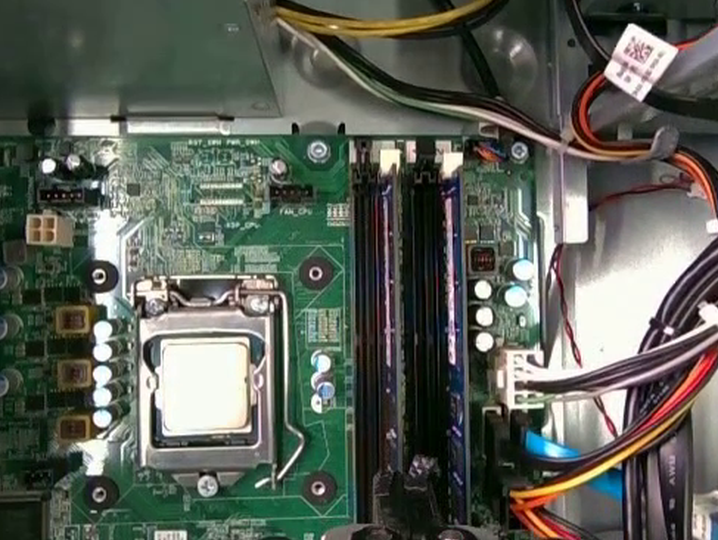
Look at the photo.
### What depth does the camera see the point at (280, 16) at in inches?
7.8

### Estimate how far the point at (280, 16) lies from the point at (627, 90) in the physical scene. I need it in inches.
4.5

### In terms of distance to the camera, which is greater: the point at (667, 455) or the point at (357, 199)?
point at (357, 199)

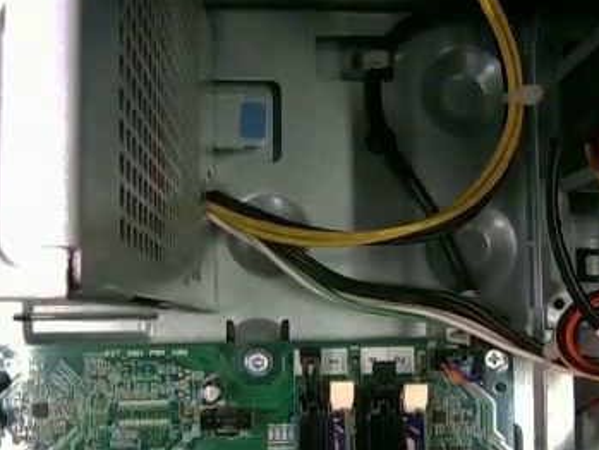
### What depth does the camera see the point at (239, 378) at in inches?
8.0

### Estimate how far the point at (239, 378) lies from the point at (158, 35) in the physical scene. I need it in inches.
4.5

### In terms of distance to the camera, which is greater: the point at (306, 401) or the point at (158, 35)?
point at (306, 401)

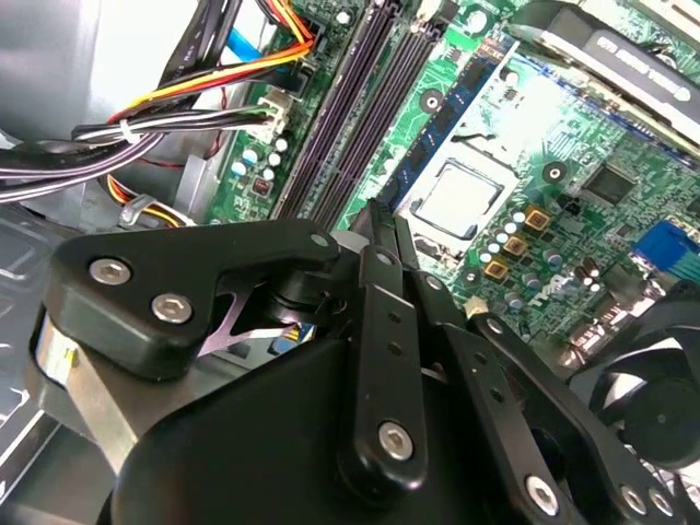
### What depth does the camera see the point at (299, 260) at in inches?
4.1

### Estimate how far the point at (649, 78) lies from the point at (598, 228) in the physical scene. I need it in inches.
4.7

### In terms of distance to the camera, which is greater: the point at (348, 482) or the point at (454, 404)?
point at (454, 404)

